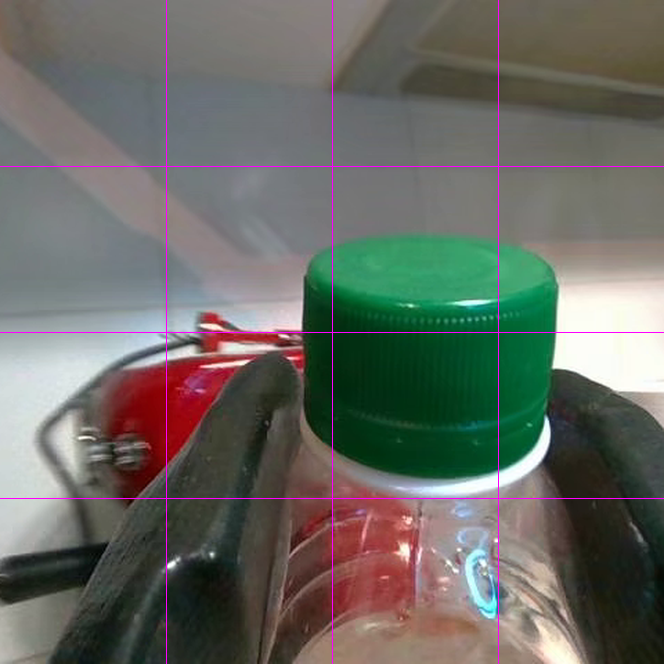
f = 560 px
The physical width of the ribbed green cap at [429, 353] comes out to 3.0 centimetres.
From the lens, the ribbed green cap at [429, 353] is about 5.9 centimetres away.
